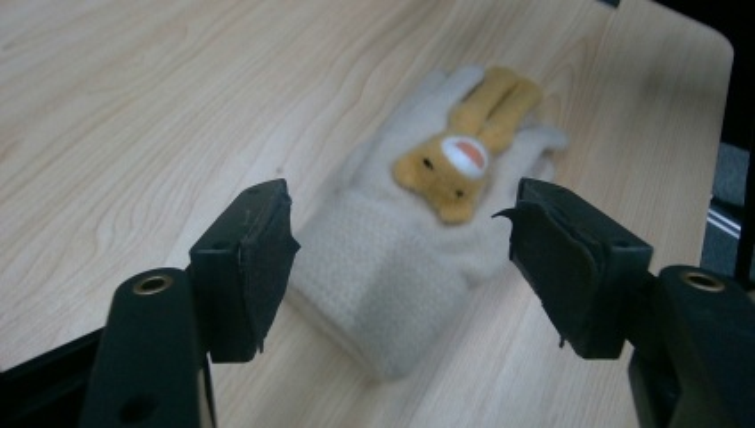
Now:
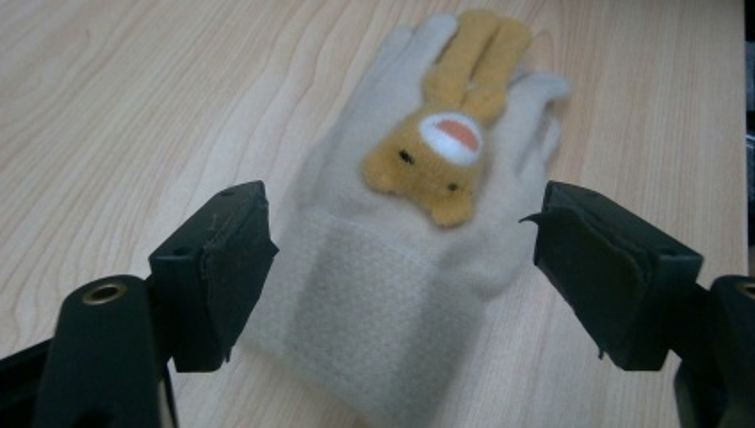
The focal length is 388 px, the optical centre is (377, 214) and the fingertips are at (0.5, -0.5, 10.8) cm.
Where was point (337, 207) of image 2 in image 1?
[369, 192]
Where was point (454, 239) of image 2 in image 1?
[454, 234]
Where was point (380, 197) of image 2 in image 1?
[403, 191]
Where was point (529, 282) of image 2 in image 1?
[509, 288]
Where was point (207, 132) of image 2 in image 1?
[268, 123]
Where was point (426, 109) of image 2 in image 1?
[449, 133]
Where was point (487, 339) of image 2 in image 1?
[467, 326]
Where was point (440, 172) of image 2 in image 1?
[452, 179]
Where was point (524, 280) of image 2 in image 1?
[503, 282]
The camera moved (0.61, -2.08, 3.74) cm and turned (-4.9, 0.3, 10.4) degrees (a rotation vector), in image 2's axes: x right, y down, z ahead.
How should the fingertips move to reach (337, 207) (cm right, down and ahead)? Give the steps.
Match in image 1: (369, 192)
Lens distortion: small
Corrected for the turn = (369, 192) rotated by (4.9, -0.3, -10.4) degrees = (360, 161)
Parallax in y = 161 - 207 = -46 px
Pixels from centre = 161 - 214 = -53 px
Depth = (focal length · move down - pixels from centre · move ahead) / parallax = (388 · (-2.08) - (-53) · 3.74) / (-46) = (-807.04 - (-198.22)) / (-46) = -608.82 / (-46) = 13.2 cm
Right of the camera = (x - centre x) · depth / focal length = (337 - 377) · 13.2 / 388 = -1.4 cm
Down from the camera = (y - centre y) · depth / focal length = (207 - 214) · 13.2 / 388 = -0.2 cm
From the fingertips = (right, down, depth) - fingertips = (-1.4, -0.2, 13.2) - (0.5, -0.5, 10.8) = (-1.9, 0.3, 2.4) cm
If I closed now, would that point be between the fingertips? no
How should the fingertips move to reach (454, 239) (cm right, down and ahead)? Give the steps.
Match in image 1: (454, 234)
Lens distortion: small
Corrected for the turn = (454, 234) rotated by (4.9, -0.3, -10.4) degrees = (451, 187)
Parallax in y = 187 - 239 = -52 px
Pixels from centre = 187 - 214 = -27 px
Depth = (focal length · move down - pixels from centre · move ahead) / parallax = (388 · (-2.08) - (-27) · 3.74) / (-52) = (-807.04 - (-100.98)) / (-52) = -706.06 / (-52) = 13.6 cm
Right of the camera = (x - centre x) · depth / focal length = (454 - 377) · 13.6 / 388 = 2.7 cm
Down from the camera = (y - centre y) · depth / focal length = (239 - 214) · 13.6 / 388 = 0.9 cm
From the fingertips = (right, down, depth) - fingertips = (2.7, 0.9, 13.6) - (0.5, -0.5, 10.8) = (2.2, 1.4, 2.8) cm
If I closed now, would that point be between the fingertips? no
